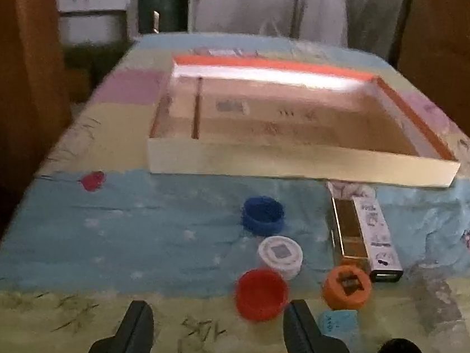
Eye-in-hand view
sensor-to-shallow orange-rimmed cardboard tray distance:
14 in
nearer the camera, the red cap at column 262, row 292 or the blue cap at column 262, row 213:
the red cap
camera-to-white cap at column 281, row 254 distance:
8 in
